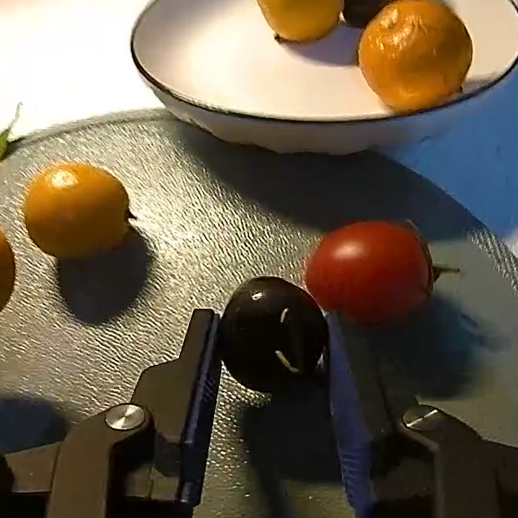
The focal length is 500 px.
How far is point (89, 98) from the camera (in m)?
0.240
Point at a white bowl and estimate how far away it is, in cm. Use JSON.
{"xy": [206, 50], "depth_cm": 24.1}
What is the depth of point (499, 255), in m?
0.150
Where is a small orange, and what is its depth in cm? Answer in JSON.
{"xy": [414, 54], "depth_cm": 16.7}
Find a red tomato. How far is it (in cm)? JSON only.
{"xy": [369, 270], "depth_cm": 12.3}
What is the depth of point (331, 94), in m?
0.206
